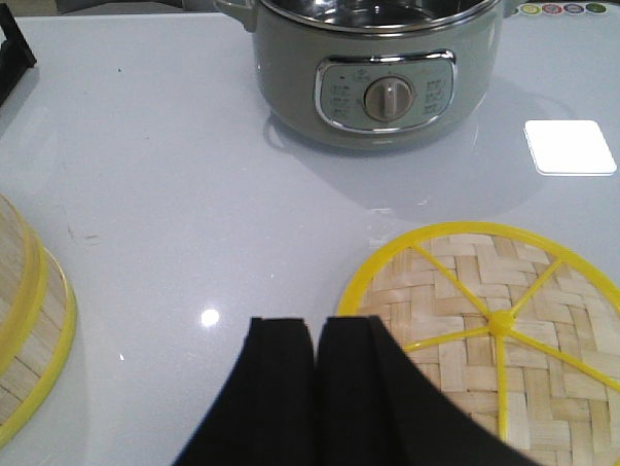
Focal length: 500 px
Say whether point x=610, y=405 sits closer to the lens than point x=251, y=423 does. Return a boolean.
Answer: false
Distance of point x=93, y=386 from the lens? Roughly is fine.
Answer: approx. 371 mm
Depth estimate for point x=211, y=277, please. Roughly is fine.
Answer: approx. 426 mm
What distance is point x=248, y=242 from the camera at? Roughly is fine.
Answer: approx. 447 mm
Measure how far point x=93, y=386 and point x=248, y=242 are from each other. Roughly is fine.
Answer: approx. 163 mm
